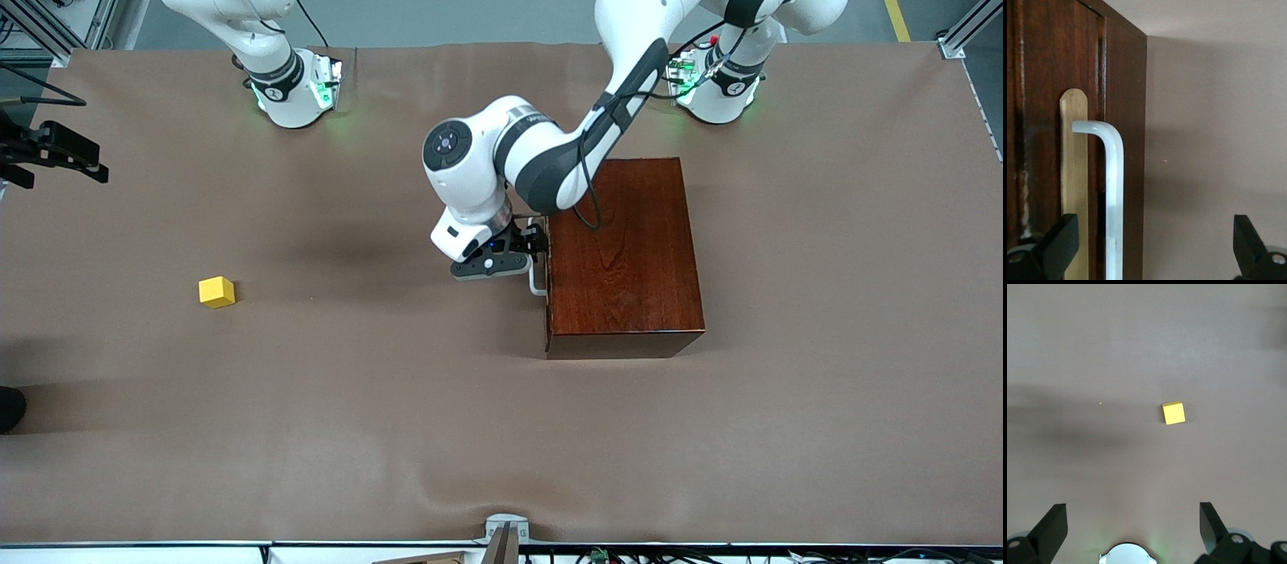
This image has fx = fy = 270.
Q1. How far is the handle located at x=1113, y=201 displaced sideways from the gripper fingers? Tell me briefly.
A1. About 2.7 centimeters to the left.

Q2. Camera-to-handle located at x=1113, y=201 range? Answer in a sentence.
A2. It's about 16.7 centimeters away.

